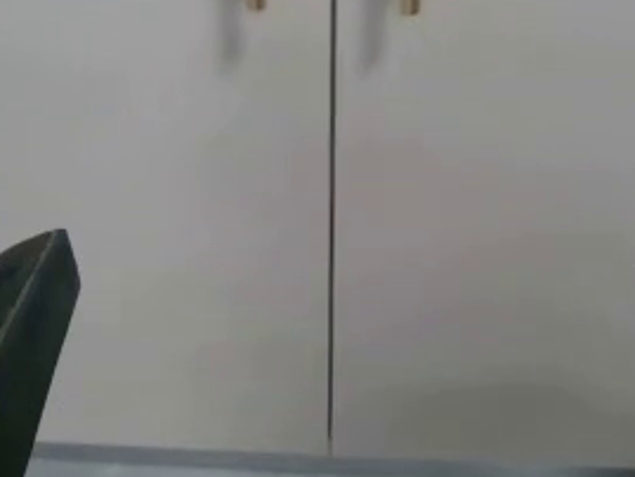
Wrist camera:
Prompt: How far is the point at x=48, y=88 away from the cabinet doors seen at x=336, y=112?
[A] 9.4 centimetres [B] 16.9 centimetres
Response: B

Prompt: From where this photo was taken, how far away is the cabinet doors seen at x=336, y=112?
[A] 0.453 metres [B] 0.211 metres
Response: A

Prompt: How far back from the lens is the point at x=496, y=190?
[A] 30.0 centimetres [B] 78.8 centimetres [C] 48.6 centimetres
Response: C

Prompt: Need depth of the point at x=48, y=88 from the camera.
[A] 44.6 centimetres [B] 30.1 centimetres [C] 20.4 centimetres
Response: A

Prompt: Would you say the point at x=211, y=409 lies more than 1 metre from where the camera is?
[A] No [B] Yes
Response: A

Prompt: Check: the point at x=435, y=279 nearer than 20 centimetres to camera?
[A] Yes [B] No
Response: B

